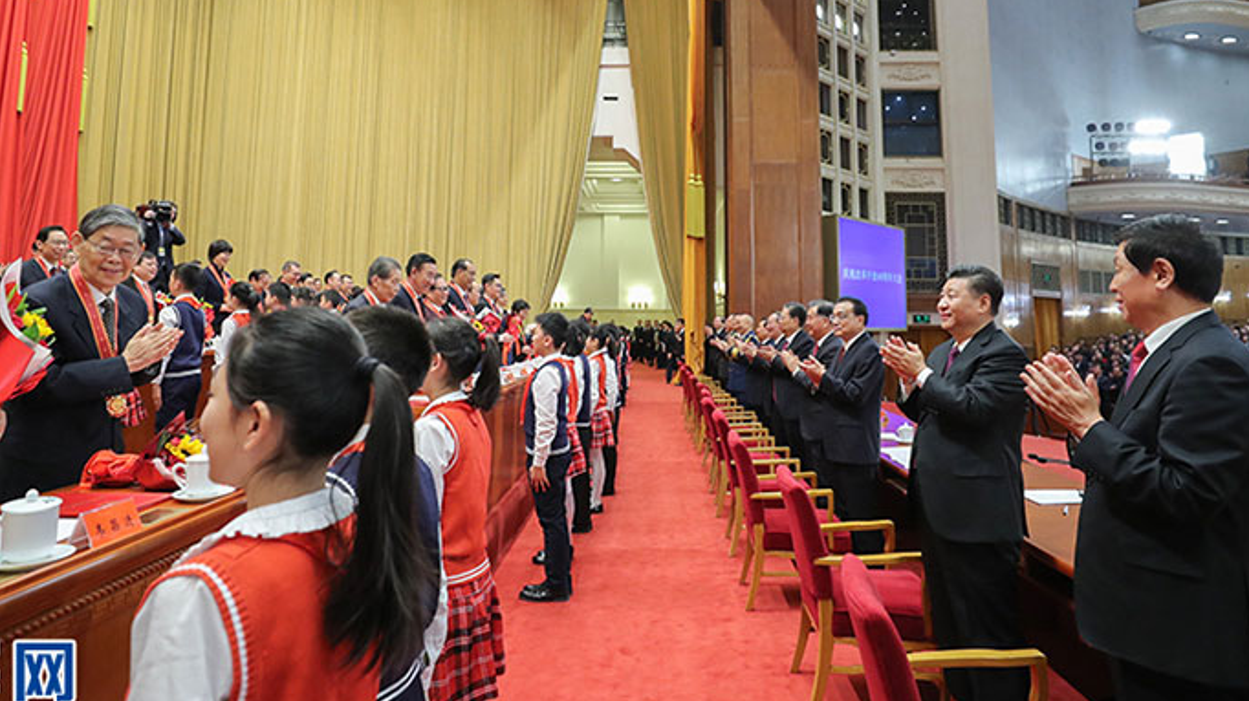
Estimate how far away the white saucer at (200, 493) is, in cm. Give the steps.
Opposite edges: (172, 497), (234, 489)
True size ≈ 13.3 cm
Size in the image = sqrt((234 - 172)^2 + (497 - 489)^2) = 63 px
Focal length ≈ 670 px
Depth = focal length * true size / size in the image = 670 * 13.3 / 63 = 141.4 cm
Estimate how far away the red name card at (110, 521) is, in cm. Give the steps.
Opposite edges: (81, 534), (139, 512)
True size ≈ 10.5 cm
Size in the image = sqrt((139 - 81)^2 + (534 - 512)^2) = 62 px
Depth = focal length * true size / size in the image = 670 * 10.5 / 62 = 113.5 cm
